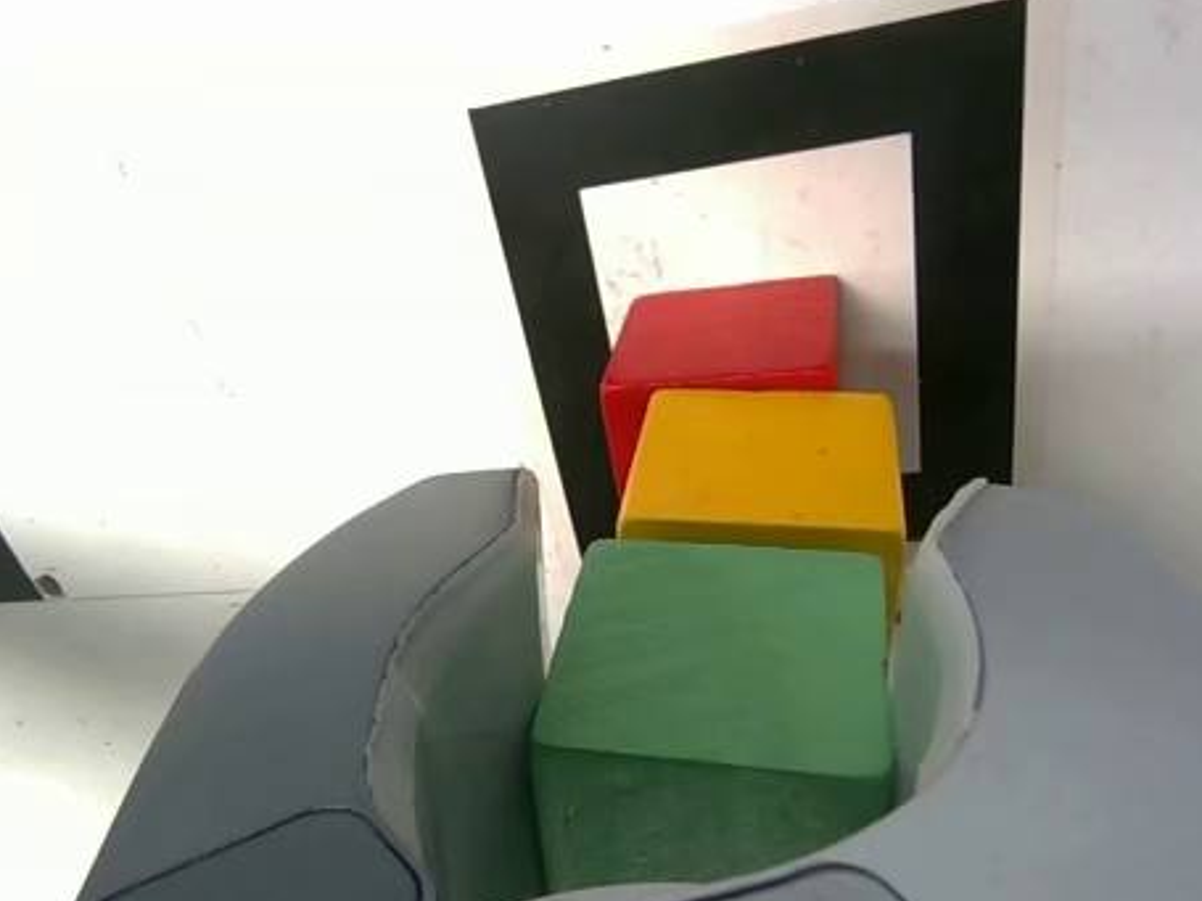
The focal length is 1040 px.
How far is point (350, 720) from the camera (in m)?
0.082
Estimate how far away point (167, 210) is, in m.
0.224
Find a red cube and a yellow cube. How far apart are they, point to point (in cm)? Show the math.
Red cube: at (725, 347), depth ≈ 18.4 cm
Yellow cube: at (756, 468), depth ≈ 15.5 cm
Difference in the image plane ≈ 2.5 cm
Depth difference = 18.4 − 15.5 = 2.9 cm
Total distance = √(difference in the image plane² + depth difference²) = √(2.5² + 2.9²) = 3.8 cm
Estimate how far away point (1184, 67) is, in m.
0.167
